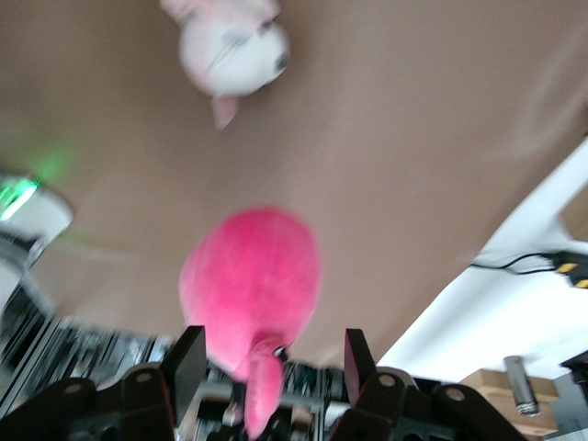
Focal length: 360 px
- The ear at pixel (x=266, y=374): offset from the fingertips, in the hand frame? In inches, please.
= left by 0.5, down by 2.6 and forward by 4.4
- Tell me the sideways distance I'd have to cover to line up with the pink toy at pixel (x=250, y=277). In inches, please.
= left by 1.3
- Please estimate how far the pink toy at pixel (x=250, y=277) lies ahead of the gripper tips along its pointing axis. In inches, please. Number only.
= 6.5
